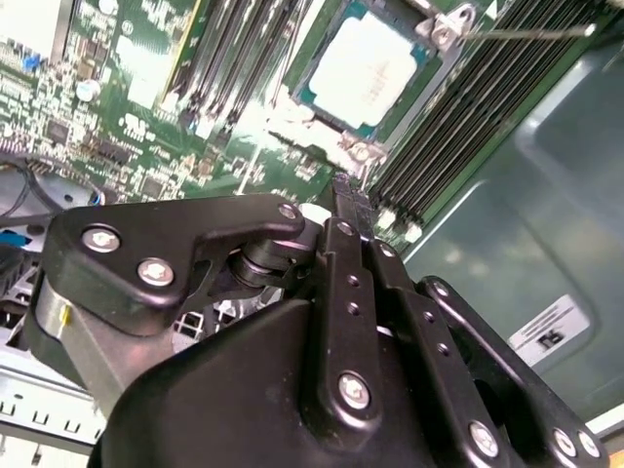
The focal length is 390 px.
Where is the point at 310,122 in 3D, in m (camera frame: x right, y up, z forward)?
(0.000, 0.059, 0.209)

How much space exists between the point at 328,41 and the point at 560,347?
0.539 ft

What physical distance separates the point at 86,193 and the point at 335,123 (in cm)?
17.0

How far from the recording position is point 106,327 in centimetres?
6.9

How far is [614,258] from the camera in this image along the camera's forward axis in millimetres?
139

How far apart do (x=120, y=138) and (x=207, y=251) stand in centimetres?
16.5

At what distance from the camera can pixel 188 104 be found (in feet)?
0.65

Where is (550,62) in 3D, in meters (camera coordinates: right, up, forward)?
(0.122, 0.086, 0.194)

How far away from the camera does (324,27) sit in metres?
0.18

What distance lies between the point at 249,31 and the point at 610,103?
0.555ft

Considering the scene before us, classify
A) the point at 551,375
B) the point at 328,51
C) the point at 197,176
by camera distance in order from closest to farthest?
1. the point at 551,375
2. the point at 328,51
3. the point at 197,176

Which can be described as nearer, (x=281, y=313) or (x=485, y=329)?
(x=281, y=313)

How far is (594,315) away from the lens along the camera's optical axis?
0.446 feet

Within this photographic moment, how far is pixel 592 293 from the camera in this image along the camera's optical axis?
140 millimetres

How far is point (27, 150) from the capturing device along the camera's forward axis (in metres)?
0.22

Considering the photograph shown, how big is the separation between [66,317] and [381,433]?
0.199ft

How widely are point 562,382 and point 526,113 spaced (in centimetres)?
14.2

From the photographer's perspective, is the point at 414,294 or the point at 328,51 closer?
the point at 414,294

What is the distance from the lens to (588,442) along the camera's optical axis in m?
0.08

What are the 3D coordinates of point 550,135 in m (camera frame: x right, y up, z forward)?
(0.121, 0.049, 0.194)

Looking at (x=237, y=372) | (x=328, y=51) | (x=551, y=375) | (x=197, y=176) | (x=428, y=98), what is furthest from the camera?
(x=197, y=176)

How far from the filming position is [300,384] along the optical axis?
6.8cm

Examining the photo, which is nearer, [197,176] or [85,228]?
[85,228]
